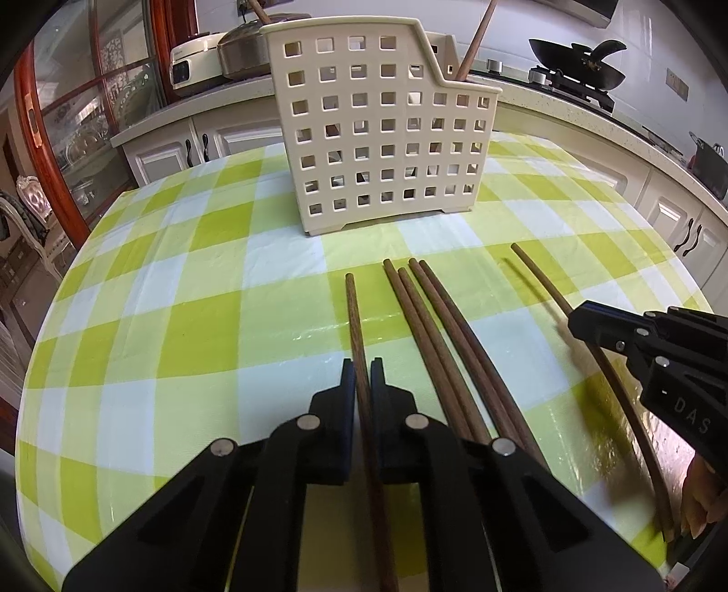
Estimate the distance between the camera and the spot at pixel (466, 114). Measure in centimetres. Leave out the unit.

14.6

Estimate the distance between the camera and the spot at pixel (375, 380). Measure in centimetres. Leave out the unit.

10.4

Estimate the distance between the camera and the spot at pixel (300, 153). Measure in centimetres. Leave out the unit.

14.8

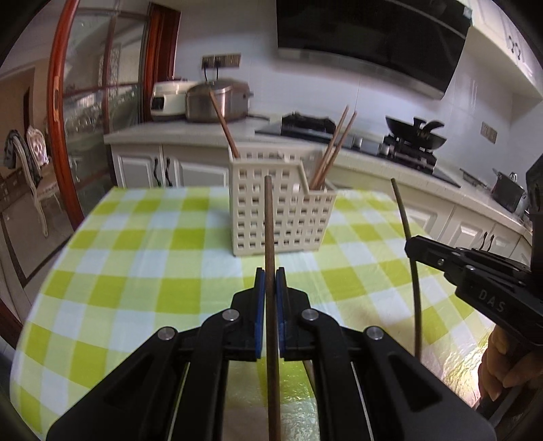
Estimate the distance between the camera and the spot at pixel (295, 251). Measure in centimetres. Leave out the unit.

33.0

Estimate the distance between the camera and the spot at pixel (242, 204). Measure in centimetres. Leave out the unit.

25.7

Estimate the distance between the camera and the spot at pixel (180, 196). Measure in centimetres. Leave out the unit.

44.4

